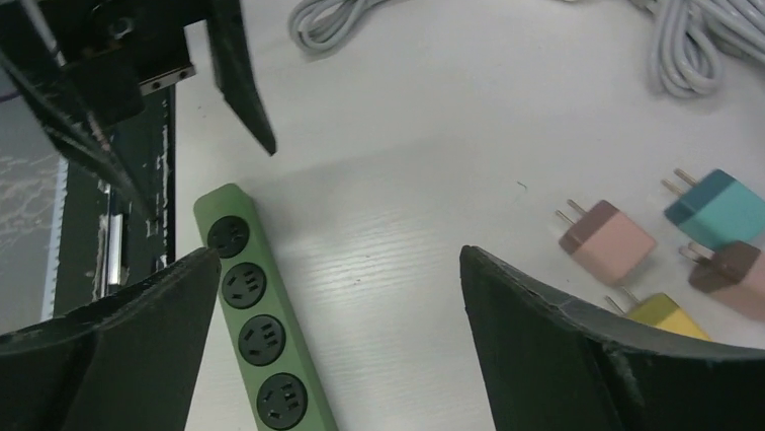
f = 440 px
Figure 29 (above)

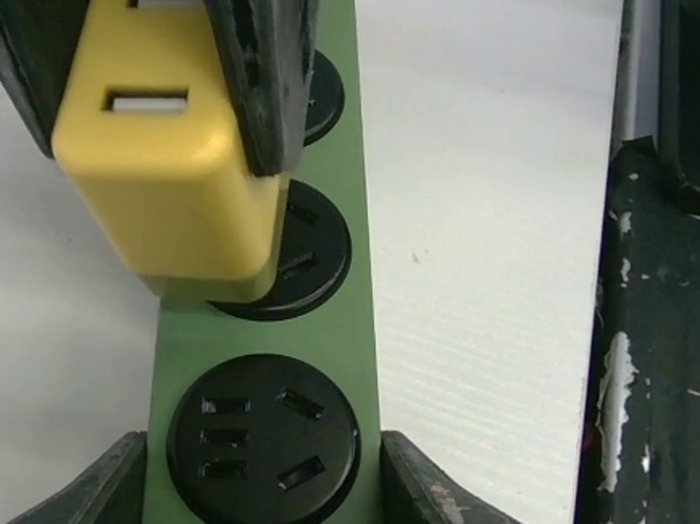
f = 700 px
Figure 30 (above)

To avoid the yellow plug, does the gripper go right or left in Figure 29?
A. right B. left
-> B
